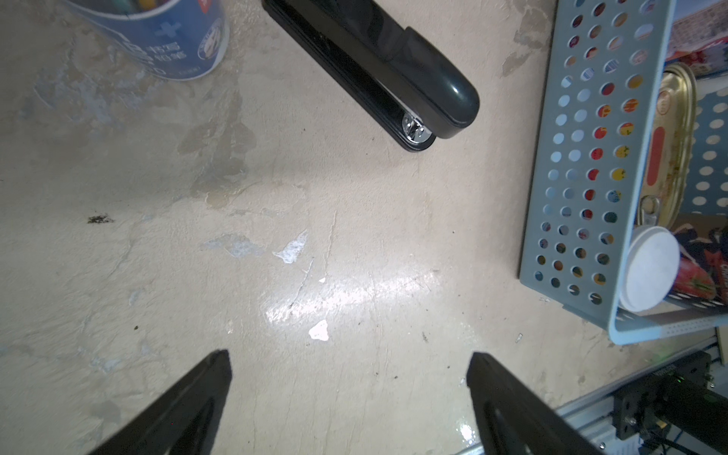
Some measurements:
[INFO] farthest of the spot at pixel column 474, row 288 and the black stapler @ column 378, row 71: The spot at pixel column 474, row 288
